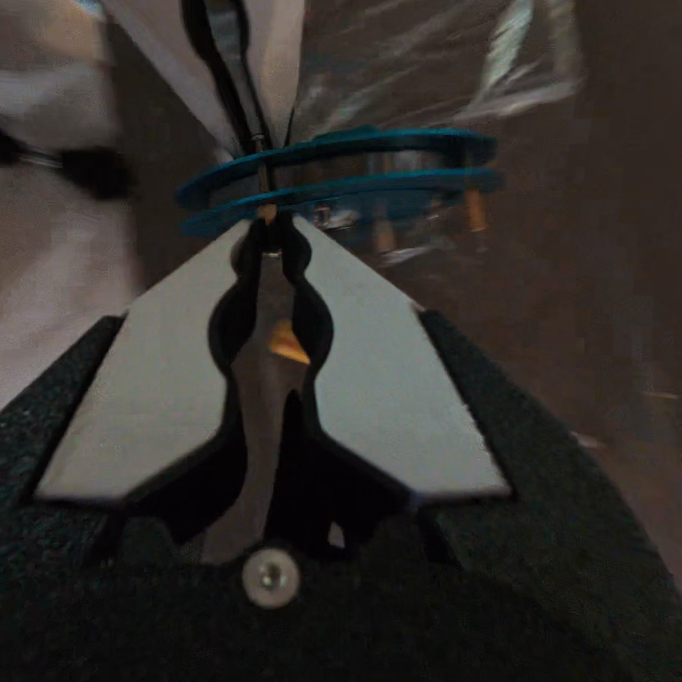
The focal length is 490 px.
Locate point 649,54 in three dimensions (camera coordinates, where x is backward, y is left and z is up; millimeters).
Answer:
(-208, -128, 123)

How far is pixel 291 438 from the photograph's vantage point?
0.27m

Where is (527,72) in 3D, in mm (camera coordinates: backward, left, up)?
(-217, -83, 123)

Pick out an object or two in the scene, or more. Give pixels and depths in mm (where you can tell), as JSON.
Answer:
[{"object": "brass standoff", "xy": [269, 219]}, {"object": "discs", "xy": [422, 182], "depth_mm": 136}]

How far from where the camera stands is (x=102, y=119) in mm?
257

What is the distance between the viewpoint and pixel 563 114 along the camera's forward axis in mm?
217

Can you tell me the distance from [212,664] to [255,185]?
0.12m

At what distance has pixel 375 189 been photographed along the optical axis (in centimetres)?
13.3

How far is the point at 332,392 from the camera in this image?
0.264 feet

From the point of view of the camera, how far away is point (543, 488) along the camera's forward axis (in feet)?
0.24

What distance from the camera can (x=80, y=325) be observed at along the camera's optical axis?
24.3 centimetres

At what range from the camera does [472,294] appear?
0.772ft

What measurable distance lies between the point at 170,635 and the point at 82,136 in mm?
277
